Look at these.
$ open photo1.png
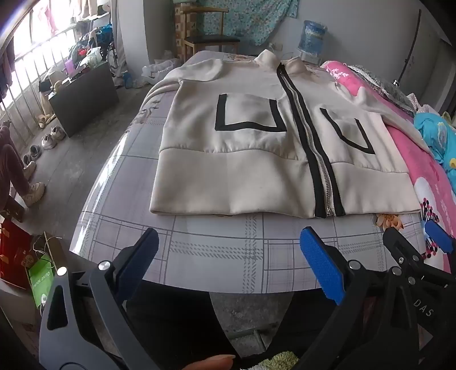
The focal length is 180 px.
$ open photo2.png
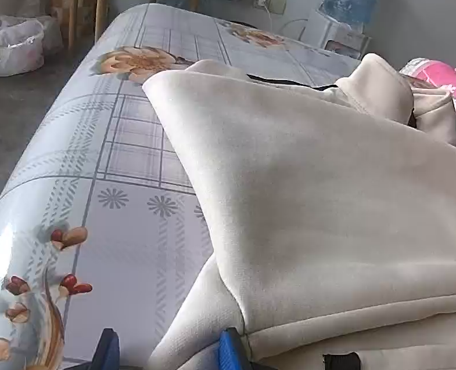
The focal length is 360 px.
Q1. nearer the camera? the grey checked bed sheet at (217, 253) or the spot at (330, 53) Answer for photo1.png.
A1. The grey checked bed sheet at (217, 253).

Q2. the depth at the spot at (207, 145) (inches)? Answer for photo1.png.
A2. ~9.8 inches.

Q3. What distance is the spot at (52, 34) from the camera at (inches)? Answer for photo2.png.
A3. ~51.0 inches.

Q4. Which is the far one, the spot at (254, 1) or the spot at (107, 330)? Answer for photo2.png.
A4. The spot at (254, 1).

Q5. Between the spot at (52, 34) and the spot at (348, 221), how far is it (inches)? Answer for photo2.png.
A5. ~59.5 inches.

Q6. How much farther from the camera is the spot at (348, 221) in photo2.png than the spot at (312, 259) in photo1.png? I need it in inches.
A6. 4.1 inches.

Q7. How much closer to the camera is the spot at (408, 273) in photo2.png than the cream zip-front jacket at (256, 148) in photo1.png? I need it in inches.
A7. 2.3 inches.

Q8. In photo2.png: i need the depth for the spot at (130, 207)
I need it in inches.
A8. ~6.6 inches.

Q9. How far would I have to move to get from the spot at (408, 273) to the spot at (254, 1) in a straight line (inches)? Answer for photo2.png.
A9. ~73.9 inches.

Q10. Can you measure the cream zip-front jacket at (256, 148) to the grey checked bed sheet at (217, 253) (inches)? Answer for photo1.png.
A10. ~5.7 inches.

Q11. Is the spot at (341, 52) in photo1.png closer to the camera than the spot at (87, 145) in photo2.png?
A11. No.

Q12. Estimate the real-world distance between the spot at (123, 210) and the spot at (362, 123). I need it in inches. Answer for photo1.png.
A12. ~20.9 inches.

